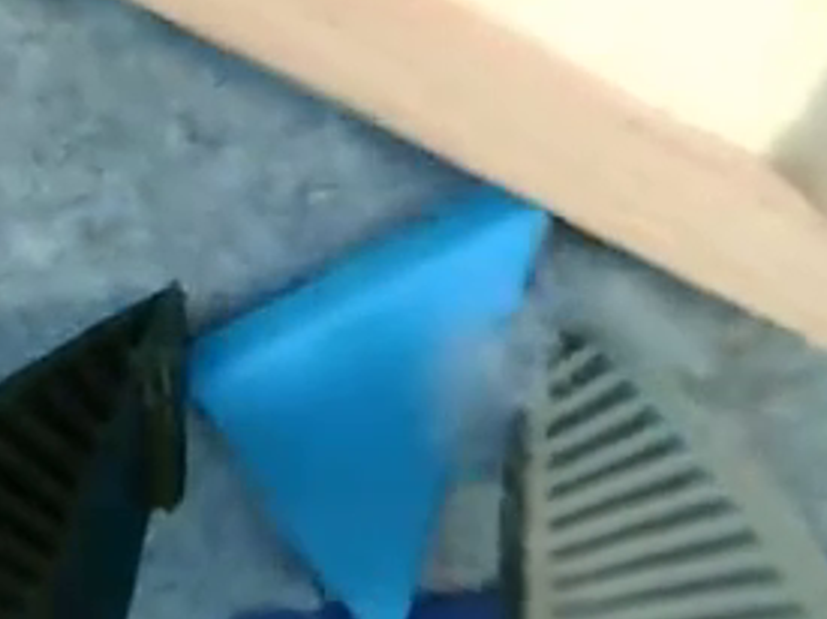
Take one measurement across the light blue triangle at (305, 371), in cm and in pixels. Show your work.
Real size ≈ 2.1 cm
Endpoints: (207, 336), (447, 422)
Apparent size = √((447 - 207)² + (422 - 336)²) = 255 px
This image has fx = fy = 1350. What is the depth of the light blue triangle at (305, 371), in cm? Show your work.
Depth = focal length × real size / apparent size = 1350 × 2.1 / 255 = 11.1 cm
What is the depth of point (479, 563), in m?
0.129
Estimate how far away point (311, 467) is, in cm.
11.6
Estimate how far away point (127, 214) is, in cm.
11.5
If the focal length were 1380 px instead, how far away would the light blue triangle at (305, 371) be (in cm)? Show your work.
Depth = focal length × real size / apparent size = 1380 × 2.1 / 255 = 11.4 cm
